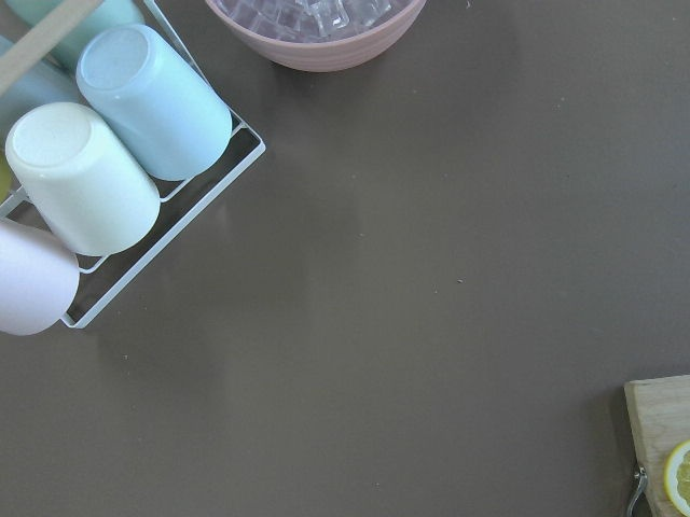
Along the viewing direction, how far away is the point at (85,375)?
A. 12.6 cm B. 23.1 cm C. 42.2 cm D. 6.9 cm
C. 42.2 cm
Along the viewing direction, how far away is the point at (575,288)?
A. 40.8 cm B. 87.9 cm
A. 40.8 cm
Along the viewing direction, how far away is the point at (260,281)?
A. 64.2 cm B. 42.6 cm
B. 42.6 cm
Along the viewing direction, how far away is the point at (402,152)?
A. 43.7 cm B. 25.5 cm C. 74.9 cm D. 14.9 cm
A. 43.7 cm
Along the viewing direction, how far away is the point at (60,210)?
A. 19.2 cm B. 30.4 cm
B. 30.4 cm
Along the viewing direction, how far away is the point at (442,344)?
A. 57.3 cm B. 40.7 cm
B. 40.7 cm
